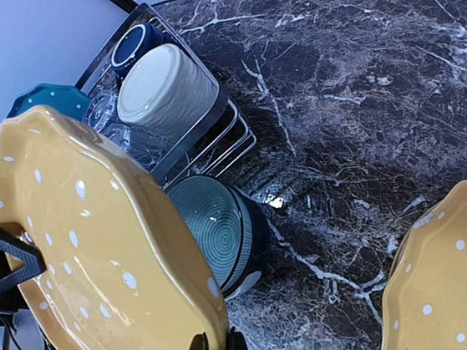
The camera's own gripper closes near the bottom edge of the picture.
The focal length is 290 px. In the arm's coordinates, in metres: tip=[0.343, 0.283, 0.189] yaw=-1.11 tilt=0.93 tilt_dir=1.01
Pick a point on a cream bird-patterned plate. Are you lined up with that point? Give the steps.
Cream bird-patterned plate: pixel (123, 297)
Where the gripper would land if lowered vertically: (331, 306)
Error right in the picture ≈ -0.053 m
Error up in the picture ≈ 0.015 m
Picture right, in the arm's axes = (cos(yaw), sin(yaw)) = (cos(-1.11), sin(-1.11)) = (0.445, -0.896)
Picture up, in the arm's axes = (-sin(yaw), cos(yaw)) = (0.896, 0.445)
Move = error right × picture right + error up × picture up = -0.053 × (0.445, -0.896) + 0.015 × (0.896, 0.445) = (-0.010, 0.054) m
Goal = tip + move = (0.343, 0.283) + (-0.010, 0.054) = (0.333, 0.337) m
Length of the move = √((-0.010)² + 0.054²) = 0.055 m
Lined up (within 0.02 m)? 0.055 ≥ 0.02, so no
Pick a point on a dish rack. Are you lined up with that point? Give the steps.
Dish rack: pixel (216, 153)
Where the gripper would land if lowered vertically: (331, 306)
Error right in the picture ≈ -0.119 m
Error up in the picture ≈ 0.180 m
Picture right, in the arm's axes = (cos(yaw), sin(yaw)) = (cos(-1.11), sin(-1.11)) = (0.445, -0.896)
Picture up, in the arm's axes = (-sin(yaw), cos(yaw)) = (0.896, 0.445)
Move = error right × picture right + error up × picture up = -0.119 × (0.445, -0.896) + 0.180 × (0.896, 0.445) = (0.108, 0.187) m
Goal = tip + move = (0.343, 0.283) + (0.108, 0.187) = (0.451, 0.470) m
Length of the move = √(0.108² + 0.187²) = 0.216 m
Lined up (within 0.02 m)? 0.216 ≥ 0.02, so no
